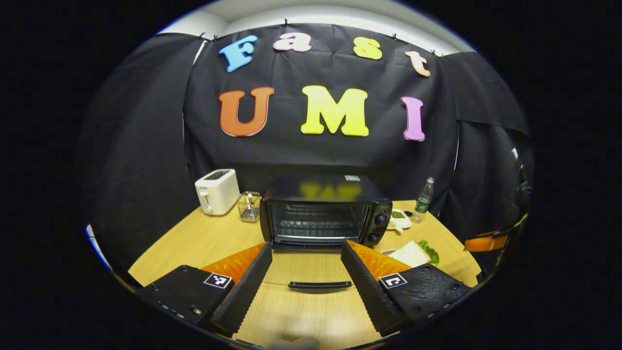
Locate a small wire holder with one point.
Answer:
(248,206)

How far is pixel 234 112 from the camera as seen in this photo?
65.0 cm

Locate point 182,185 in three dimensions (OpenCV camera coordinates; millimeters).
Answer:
(-715, 47, 663)

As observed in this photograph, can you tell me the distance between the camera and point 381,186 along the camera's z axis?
75.2cm

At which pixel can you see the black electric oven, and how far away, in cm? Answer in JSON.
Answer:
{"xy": [323, 214], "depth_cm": 50.8}

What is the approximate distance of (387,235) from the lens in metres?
0.436

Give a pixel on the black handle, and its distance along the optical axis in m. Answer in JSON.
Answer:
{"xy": [319, 285], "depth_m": 0.257}

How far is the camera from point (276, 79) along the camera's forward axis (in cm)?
62.9

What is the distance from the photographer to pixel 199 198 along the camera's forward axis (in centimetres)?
47.8

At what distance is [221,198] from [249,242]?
222mm

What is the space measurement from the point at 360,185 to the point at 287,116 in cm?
50.2

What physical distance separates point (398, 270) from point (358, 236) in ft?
1.091

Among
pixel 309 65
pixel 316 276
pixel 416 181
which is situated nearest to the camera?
pixel 316 276

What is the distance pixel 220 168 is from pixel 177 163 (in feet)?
0.904

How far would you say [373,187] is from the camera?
0.410 m

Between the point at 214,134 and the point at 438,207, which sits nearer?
the point at 214,134

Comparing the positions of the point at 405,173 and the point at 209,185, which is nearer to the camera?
the point at 209,185

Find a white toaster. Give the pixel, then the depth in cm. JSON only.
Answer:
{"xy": [217, 191], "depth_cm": 48.7}

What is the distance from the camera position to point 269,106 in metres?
0.662

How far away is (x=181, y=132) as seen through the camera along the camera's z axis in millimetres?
604

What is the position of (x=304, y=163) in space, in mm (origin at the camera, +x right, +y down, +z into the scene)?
(-19, -81, 702)
